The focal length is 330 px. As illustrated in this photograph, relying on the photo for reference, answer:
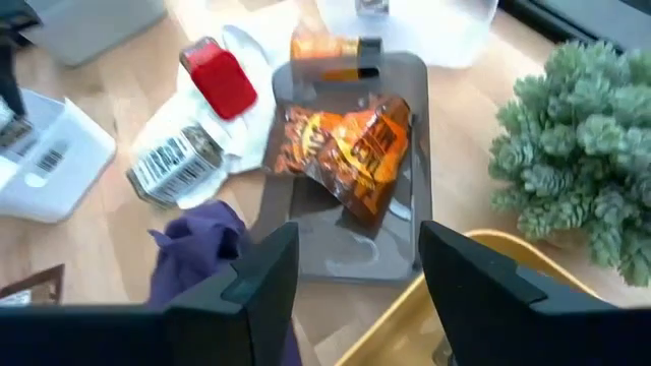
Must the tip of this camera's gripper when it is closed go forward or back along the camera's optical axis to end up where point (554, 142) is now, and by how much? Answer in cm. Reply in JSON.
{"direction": "forward", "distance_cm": 8.6}

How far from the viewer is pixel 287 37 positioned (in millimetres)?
357

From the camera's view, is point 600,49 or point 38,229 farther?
point 38,229

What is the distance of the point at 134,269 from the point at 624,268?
411 mm

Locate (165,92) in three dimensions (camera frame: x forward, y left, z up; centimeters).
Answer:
(45.1, 22.0, 12.5)

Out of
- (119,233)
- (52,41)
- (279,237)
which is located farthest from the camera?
(52,41)

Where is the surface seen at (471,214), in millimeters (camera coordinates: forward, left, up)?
(303, -135, -29)

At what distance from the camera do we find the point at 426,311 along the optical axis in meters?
0.274

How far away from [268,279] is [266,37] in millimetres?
340

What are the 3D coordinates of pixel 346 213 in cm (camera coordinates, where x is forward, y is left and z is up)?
(32.6, -2.0, -2.9)

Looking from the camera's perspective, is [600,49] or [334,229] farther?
[334,229]

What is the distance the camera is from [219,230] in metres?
0.233

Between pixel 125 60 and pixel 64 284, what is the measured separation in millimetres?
330

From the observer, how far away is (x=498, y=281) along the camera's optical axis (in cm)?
6.6

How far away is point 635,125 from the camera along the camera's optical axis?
0.172 m

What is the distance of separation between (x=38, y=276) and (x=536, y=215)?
1.592ft

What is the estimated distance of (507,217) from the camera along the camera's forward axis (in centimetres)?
29.6

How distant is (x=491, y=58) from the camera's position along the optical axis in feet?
1.217

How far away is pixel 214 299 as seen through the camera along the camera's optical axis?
0.059 m

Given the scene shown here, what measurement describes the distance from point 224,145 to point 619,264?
0.337 m

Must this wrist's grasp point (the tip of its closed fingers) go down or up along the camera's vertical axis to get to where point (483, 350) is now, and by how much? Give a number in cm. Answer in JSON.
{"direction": "down", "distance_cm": 1.8}

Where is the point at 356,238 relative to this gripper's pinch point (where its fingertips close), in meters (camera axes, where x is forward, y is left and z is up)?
(0.204, -0.019, -0.034)

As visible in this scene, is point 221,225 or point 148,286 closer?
point 221,225

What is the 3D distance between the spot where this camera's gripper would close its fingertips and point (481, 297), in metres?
0.045

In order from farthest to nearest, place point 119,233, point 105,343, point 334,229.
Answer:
point 119,233
point 334,229
point 105,343

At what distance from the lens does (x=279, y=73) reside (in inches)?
12.76

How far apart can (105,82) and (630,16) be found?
66.5 centimetres
